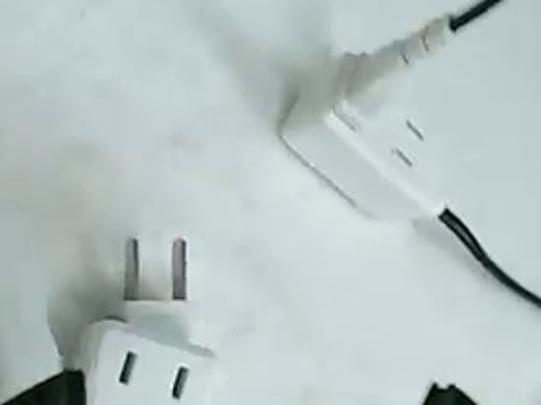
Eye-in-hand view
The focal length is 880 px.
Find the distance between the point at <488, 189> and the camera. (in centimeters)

The depth is 32.5 cm.

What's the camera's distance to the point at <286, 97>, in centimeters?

Maybe 27.7 cm.

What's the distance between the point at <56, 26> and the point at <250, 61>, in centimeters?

I get 6.4 cm.

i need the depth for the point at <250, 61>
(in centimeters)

Somewhere near 27.2 cm.

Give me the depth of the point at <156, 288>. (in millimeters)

The camera is 225 mm from the point at <156, 288>.

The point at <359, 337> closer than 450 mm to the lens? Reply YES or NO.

YES.

